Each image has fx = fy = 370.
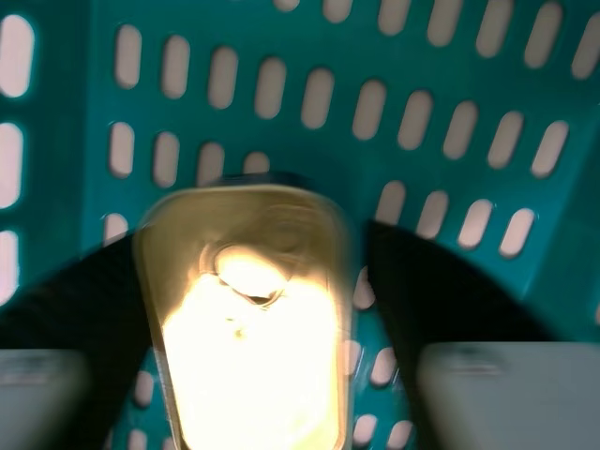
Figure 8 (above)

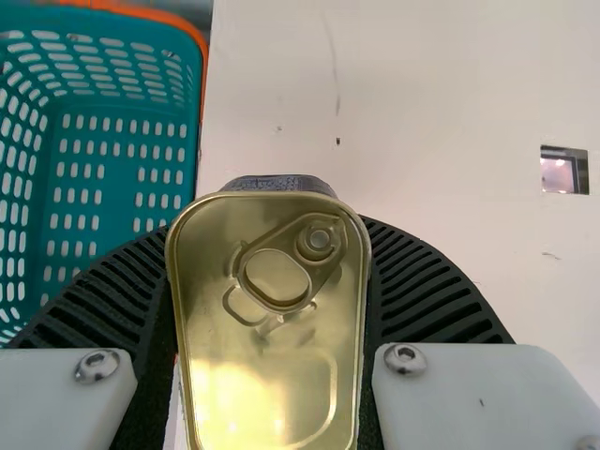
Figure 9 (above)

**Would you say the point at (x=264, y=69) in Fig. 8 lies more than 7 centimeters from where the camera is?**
yes

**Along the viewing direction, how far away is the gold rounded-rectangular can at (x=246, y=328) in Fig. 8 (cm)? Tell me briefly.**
11.5 centimeters, roughly.

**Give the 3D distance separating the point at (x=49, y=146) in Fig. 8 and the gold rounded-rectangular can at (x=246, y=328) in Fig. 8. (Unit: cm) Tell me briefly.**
Straight line: 9.0 centimeters.

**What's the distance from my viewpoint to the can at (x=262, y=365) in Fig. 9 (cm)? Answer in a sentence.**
It's roughly 10.9 centimeters from the lens.

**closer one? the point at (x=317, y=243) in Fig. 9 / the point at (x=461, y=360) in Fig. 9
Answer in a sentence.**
The point at (x=461, y=360) in Fig. 9 is nearer.

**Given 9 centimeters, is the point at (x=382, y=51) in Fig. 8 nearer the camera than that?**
no

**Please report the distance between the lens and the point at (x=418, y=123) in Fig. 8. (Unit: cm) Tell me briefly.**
About 13.0 centimeters.

